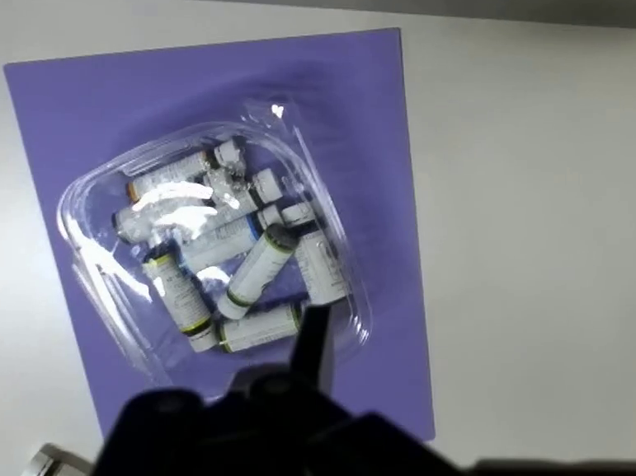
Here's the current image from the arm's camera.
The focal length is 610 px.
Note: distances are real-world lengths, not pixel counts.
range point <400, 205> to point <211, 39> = 7 inches
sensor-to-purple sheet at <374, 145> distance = 17 inches
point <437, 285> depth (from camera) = 18 inches
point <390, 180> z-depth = 17 inches
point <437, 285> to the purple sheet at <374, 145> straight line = 5 inches
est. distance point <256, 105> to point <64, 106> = 5 inches
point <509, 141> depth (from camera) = 17 inches
